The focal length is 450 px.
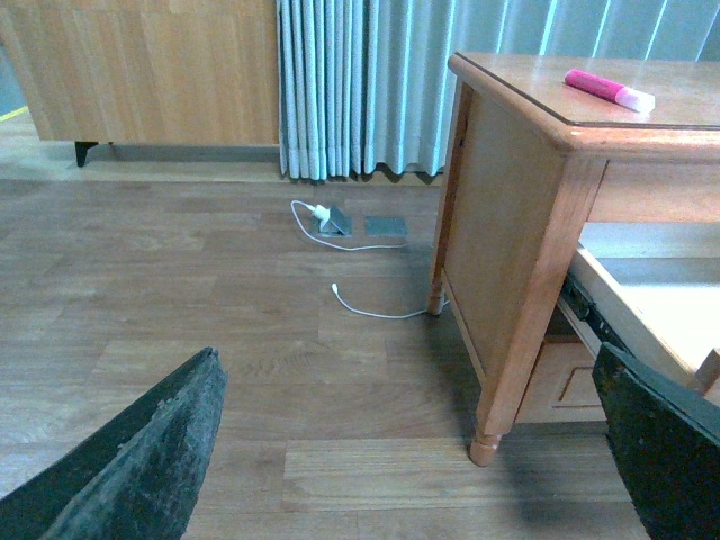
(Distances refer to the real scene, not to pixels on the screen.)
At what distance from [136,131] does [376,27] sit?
0.873 meters

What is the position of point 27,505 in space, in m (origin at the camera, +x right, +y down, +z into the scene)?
(-0.046, 0.031, 0.061)

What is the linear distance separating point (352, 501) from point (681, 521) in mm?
616

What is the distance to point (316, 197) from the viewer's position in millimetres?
1461

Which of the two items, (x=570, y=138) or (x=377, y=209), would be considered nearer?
(x=570, y=138)

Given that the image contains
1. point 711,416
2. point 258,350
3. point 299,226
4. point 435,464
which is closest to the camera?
point 711,416

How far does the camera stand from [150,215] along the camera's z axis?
1315 millimetres

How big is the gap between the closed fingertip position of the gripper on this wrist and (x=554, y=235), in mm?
372

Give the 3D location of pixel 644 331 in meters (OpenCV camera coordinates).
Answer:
(0.226, 0.044, 0.354)

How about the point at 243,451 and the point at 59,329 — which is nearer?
the point at 243,451

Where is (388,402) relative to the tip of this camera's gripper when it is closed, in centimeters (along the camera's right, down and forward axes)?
(4.1, 19.6, 67.6)

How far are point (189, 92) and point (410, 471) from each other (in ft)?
4.416

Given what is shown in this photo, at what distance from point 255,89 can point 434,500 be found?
131.6 centimetres

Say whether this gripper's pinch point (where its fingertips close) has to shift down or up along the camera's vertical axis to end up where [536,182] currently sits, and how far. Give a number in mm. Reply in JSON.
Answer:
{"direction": "up", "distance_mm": 113}

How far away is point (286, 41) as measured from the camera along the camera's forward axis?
1275 mm

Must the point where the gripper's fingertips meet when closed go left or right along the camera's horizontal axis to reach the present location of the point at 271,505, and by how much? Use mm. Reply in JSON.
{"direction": "left", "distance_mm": 130}

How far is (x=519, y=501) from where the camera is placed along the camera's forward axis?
24.74 inches

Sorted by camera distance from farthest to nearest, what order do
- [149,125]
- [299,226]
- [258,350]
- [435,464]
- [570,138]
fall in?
[149,125] → [299,226] → [258,350] → [435,464] → [570,138]

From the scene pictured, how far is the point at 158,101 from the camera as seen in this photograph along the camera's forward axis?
146.9cm

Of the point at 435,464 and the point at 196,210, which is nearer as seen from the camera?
the point at 435,464

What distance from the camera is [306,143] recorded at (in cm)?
145.4

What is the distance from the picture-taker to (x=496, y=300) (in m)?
0.573

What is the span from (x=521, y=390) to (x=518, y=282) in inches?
6.24

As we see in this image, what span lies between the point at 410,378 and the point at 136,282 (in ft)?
2.187

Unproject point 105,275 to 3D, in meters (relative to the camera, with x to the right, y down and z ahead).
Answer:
(-0.604, -0.003, 1.058)

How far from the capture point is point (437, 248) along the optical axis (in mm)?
882

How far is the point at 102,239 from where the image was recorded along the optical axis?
3.912 ft
